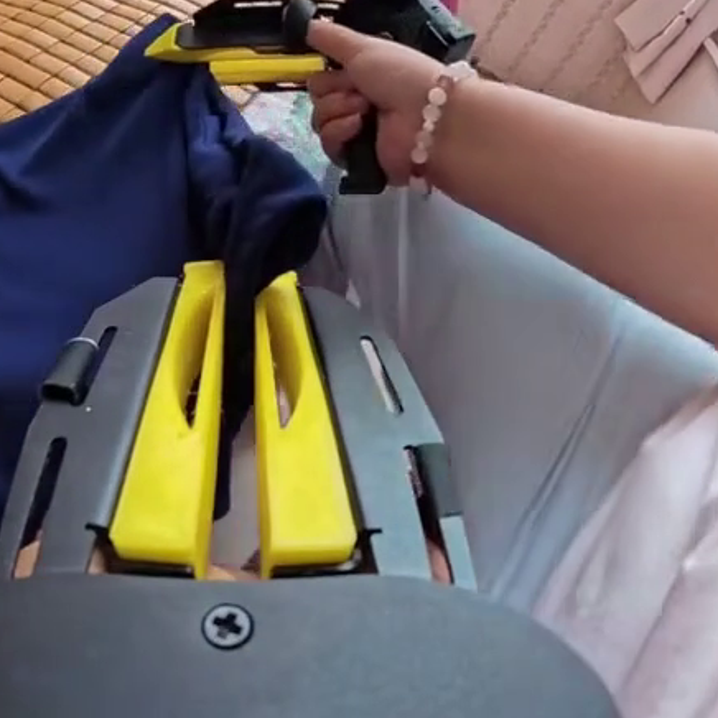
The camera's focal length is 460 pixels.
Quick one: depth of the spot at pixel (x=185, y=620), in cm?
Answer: Approximately 4.9 cm.
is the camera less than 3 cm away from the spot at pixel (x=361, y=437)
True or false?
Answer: False.
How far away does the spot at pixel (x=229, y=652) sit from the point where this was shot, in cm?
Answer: Estimated at 4.8 cm.
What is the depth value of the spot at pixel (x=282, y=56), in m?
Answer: Maybe 0.240 m.
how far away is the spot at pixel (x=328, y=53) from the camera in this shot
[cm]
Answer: That's 23.4 cm.
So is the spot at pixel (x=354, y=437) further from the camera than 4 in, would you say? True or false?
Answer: False.
